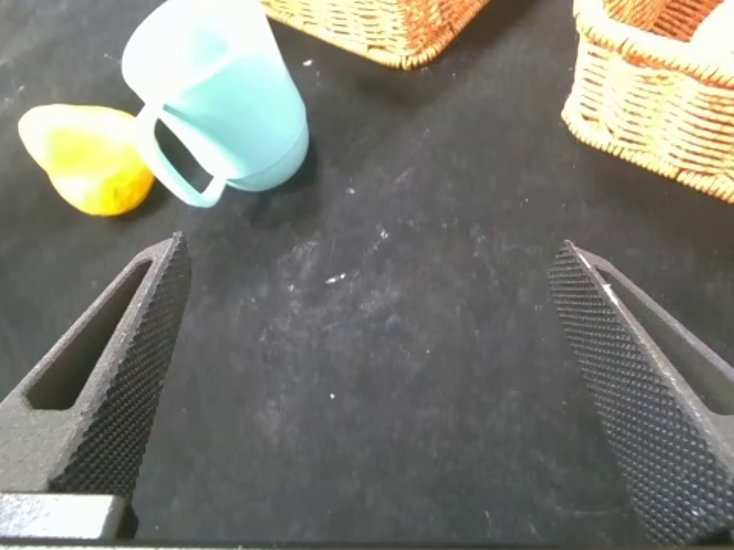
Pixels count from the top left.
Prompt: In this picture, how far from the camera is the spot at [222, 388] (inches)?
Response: The spot at [222, 388] sits about 10 inches away.

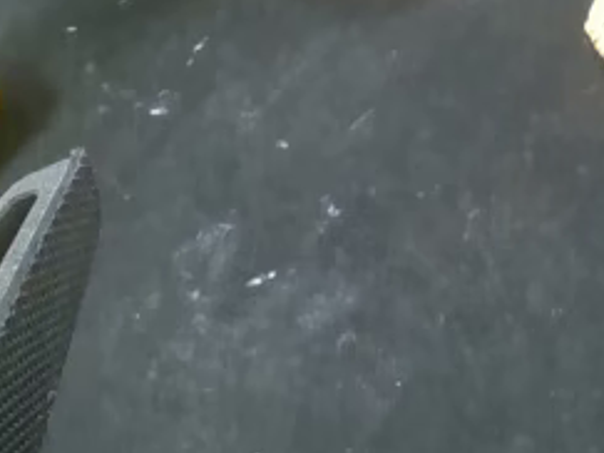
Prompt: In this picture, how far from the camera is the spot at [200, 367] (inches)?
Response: The spot at [200, 367] sits about 11 inches away.

